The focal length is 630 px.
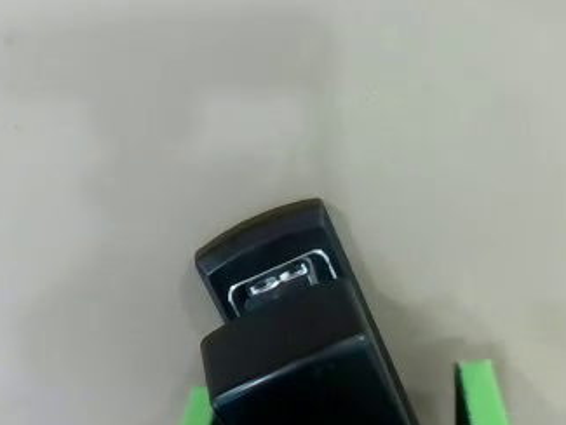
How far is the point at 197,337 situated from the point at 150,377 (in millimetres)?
17

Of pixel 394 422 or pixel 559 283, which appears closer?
pixel 394 422

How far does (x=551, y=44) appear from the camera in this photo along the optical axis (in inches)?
5.61

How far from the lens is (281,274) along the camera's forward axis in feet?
0.46

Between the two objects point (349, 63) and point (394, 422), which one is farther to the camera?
point (349, 63)

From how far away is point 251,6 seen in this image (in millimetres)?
137

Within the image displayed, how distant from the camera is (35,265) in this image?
146 millimetres

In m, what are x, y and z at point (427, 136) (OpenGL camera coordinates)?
(0.034, 0.018, -0.145)

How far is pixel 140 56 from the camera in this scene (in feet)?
0.45

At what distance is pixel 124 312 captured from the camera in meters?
0.15

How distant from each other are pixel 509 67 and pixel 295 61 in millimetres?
52

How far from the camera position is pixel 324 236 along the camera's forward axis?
13.8 cm

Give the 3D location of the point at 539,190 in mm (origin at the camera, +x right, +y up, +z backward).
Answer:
(64, 6, -150)

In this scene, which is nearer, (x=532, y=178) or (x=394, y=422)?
(x=394, y=422)

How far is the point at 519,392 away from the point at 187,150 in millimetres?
109

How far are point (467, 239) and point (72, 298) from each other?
0.321ft

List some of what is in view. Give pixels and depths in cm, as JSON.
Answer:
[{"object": "black stapler", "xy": [314, 396], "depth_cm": 9.4}]

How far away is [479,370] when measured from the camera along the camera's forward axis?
13.0cm
